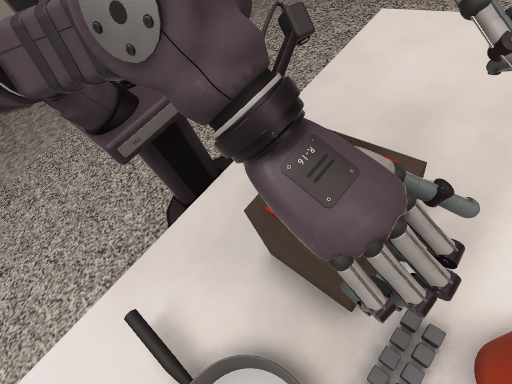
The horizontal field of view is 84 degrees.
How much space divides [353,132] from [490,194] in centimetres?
26.3

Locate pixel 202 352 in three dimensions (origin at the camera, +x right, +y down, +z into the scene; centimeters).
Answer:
(-8.3, 25.0, 44.3)

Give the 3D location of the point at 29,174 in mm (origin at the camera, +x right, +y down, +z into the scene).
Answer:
(-2080, -161, 2609)

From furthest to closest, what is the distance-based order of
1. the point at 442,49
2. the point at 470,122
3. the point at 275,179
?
the point at 442,49, the point at 470,122, the point at 275,179

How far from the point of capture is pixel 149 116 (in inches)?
30.78

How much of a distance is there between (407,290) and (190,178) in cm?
126.6

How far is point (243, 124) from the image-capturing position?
0.522 ft

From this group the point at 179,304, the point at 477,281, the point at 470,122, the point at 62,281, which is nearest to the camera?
the point at 477,281

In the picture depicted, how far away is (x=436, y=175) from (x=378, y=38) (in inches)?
18.95

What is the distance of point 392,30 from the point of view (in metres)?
0.780

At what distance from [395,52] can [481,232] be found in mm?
511

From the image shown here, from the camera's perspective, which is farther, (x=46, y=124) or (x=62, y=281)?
(x=46, y=124)

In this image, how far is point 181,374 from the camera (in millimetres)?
397

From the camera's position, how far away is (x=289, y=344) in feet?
1.357

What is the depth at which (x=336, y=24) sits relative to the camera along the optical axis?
2538 millimetres

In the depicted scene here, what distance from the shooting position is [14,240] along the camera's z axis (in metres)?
2.121

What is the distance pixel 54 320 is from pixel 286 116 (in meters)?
2.000

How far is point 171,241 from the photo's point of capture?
0.585 metres

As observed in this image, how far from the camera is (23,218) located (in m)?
2.246

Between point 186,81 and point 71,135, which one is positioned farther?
point 71,135

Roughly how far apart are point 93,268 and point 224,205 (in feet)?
5.036

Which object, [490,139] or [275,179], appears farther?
[490,139]

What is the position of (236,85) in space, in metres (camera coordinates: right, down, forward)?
(-0.011, -0.058, 0.154)
